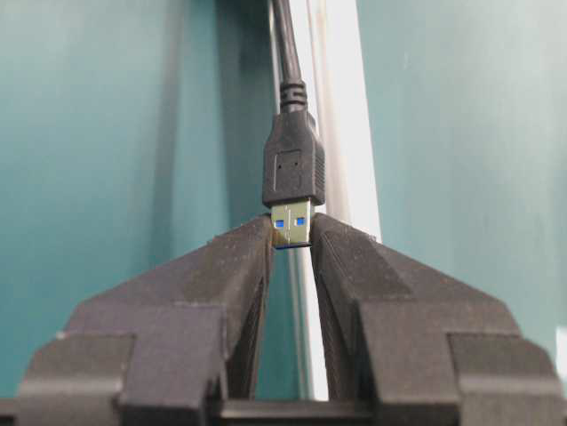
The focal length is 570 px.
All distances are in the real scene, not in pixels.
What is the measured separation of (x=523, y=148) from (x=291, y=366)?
13.6 cm

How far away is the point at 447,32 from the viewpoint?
250mm

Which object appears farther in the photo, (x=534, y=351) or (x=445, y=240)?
(x=445, y=240)

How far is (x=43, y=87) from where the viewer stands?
220mm

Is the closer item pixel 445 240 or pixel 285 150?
pixel 285 150

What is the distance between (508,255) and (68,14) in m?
0.205

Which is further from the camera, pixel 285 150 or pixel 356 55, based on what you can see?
pixel 356 55

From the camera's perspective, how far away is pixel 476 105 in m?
0.245

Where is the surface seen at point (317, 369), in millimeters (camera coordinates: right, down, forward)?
(12, 54, 197)

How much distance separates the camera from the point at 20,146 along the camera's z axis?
0.703 feet

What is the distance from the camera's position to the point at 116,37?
22.8 cm

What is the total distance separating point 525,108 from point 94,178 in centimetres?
18.5

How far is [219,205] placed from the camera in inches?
8.70

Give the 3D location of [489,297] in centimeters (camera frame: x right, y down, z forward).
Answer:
(3.6, 1.5, 9.9)

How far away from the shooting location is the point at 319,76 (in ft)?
0.736

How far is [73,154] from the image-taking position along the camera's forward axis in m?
0.216

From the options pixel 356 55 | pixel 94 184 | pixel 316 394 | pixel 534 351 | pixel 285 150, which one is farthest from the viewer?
pixel 356 55

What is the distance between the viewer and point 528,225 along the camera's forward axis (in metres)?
0.238

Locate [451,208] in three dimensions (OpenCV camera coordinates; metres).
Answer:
(0.070, -0.002, 0.235)

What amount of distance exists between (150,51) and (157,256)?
0.364 feet

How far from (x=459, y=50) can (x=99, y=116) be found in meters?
0.157

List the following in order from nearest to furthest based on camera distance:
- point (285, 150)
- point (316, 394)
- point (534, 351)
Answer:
point (534, 351) → point (285, 150) → point (316, 394)
